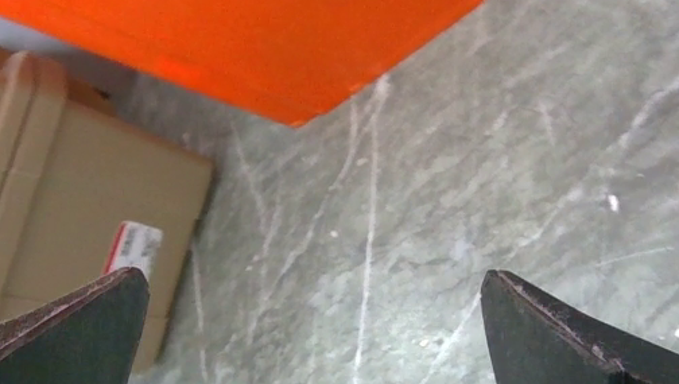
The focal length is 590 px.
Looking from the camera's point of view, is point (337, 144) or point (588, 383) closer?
point (588, 383)

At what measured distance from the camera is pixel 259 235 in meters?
0.469

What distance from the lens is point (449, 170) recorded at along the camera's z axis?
360 mm

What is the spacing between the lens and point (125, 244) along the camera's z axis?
0.474 m

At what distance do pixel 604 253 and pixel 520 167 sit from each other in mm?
68

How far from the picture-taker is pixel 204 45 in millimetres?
365

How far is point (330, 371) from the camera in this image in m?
0.380

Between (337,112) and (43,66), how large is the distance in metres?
0.213

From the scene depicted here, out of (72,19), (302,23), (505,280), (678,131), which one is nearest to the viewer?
(505,280)

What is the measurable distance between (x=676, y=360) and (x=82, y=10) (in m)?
0.331

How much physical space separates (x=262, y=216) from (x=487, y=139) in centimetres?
20.3

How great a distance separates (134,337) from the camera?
139 millimetres

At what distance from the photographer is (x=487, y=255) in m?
0.326

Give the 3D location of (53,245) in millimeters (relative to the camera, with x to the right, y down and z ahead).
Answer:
(-212, 40, 428)

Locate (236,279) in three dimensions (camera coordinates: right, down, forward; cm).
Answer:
(-8.4, 7.1, 47.4)

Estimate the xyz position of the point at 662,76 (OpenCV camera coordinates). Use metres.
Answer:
(0.158, -0.057, 0.287)

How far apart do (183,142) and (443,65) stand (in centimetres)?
30.9

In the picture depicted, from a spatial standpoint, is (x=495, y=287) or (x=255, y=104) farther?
(x=255, y=104)

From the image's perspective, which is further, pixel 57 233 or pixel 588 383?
pixel 57 233

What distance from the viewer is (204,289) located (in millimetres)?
502

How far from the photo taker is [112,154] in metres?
0.450

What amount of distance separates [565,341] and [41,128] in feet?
1.302

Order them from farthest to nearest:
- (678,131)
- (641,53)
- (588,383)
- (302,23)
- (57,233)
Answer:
(57,233), (302,23), (641,53), (678,131), (588,383)
